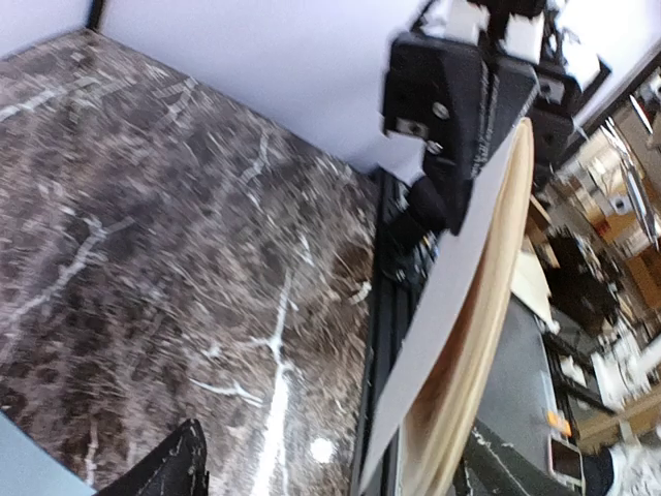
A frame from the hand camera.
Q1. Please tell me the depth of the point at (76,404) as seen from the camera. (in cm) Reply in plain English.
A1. From the viewpoint of this photo, the point at (76,404) is 21.8 cm away.

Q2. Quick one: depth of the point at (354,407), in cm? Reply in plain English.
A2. From the lens, the point at (354,407) is about 35.9 cm away.

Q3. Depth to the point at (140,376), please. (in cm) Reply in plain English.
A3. The distance between the lens and the point at (140,376) is 26.5 cm.

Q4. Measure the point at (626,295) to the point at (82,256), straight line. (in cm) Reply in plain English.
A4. The Euclidean distance from the point at (626,295) to the point at (82,256) measures 457.1 cm.

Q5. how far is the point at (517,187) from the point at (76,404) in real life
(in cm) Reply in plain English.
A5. A string stretched from the point at (76,404) to the point at (517,187) would measure 31.4 cm.

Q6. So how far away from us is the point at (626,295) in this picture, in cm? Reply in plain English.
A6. The distance between the lens and the point at (626,295) is 295.8 cm.

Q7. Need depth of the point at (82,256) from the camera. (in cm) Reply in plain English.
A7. The distance from the camera to the point at (82,256) is 29.4 cm.

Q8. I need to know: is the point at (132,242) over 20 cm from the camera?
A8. Yep

